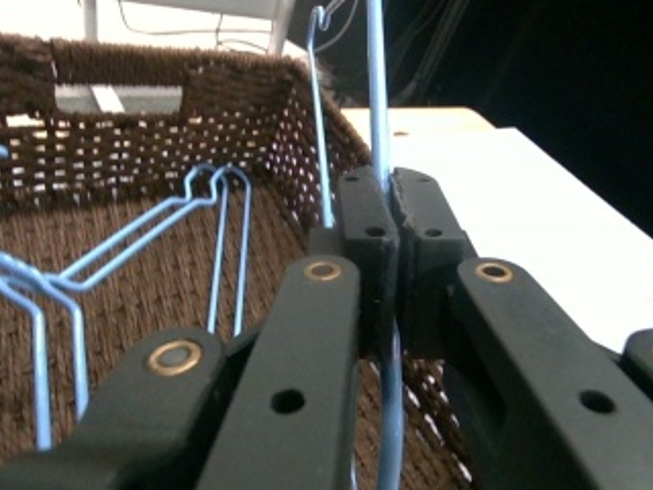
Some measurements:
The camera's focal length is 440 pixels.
between the basket at (x=125, y=154) and point (x=9, y=252) which is further from camera

basket at (x=125, y=154)

Please tell me the depth of point (x=407, y=297) as seen from the camera. Give it in inches. Digits only.

3.6

How far into the scene is point (x=135, y=60), counting from the camera? Give it in inches. Digits only.

11.5

What's the range from the camera to point (x=562, y=180)? Give it in inches. Digits only.

26.6

Is the distance from the camera to point (x=494, y=111) greater than the distance to point (x=425, y=448)? Yes or no?

yes

How far is point (x=337, y=43) from where the picture was taken? Give it in inches. Digits only.

83.4

